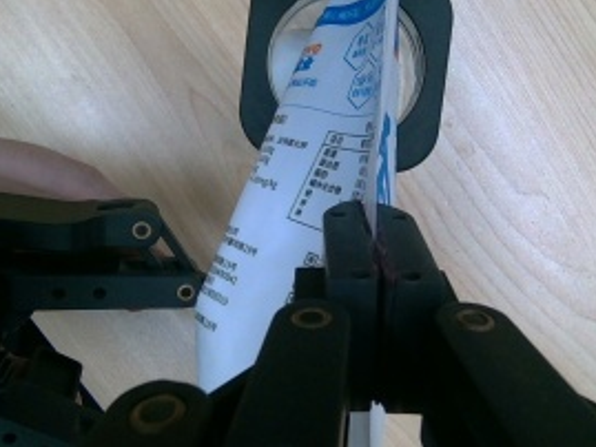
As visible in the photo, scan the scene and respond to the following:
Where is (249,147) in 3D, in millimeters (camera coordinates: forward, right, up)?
(255, -25, 40)

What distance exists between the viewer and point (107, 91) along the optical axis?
25.4 centimetres

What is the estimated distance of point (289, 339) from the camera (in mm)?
69

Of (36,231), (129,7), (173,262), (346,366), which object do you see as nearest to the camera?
(346,366)

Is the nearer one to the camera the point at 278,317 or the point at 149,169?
the point at 278,317

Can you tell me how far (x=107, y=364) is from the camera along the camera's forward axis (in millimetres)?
266

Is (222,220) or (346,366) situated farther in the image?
(222,220)

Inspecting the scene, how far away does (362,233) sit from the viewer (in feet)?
0.31

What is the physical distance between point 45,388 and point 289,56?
141 millimetres

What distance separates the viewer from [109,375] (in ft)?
0.88

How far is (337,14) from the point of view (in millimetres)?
147

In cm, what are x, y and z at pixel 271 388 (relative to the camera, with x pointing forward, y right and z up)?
(5.9, -0.3, -2.0)

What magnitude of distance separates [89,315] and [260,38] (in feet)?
0.58

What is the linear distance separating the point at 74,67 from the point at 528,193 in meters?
0.25

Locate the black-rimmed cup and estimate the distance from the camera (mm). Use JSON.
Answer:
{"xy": [260, 82], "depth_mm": 172}

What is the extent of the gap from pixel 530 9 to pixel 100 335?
0.948 feet

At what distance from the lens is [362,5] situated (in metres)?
0.14

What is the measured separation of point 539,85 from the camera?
0.25m
